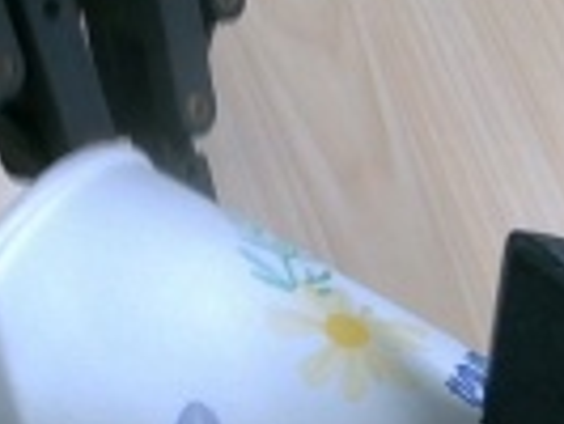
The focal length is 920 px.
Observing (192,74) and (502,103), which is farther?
(502,103)

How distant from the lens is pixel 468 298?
28.4cm

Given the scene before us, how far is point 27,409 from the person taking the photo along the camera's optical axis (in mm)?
98

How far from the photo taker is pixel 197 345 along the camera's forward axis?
0.341ft

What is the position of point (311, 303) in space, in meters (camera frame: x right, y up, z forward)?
(0.003, -0.011, 0.116)

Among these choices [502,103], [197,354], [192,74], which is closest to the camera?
[197,354]

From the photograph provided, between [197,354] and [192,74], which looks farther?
[192,74]

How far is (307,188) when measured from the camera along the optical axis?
28.2 cm

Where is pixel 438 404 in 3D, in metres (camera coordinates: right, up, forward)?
(0.017, -0.021, 0.105)

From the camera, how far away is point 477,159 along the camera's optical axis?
31.7 cm

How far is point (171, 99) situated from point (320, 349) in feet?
0.23

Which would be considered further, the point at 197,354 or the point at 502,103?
the point at 502,103

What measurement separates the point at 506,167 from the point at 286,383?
0.764 feet

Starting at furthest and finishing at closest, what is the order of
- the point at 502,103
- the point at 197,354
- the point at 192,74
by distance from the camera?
1. the point at 502,103
2. the point at 192,74
3. the point at 197,354

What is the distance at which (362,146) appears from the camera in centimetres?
30.0

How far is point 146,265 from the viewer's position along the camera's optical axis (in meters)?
0.11

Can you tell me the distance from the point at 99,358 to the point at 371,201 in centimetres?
19.5

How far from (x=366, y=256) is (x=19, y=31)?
0.16 metres

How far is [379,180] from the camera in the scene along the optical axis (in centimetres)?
29.5

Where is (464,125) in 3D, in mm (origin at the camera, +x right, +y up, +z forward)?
(59, 29, 323)

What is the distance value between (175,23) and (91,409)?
0.09m

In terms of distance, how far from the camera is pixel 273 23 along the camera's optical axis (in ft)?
1.03

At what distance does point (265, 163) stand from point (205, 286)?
170 mm
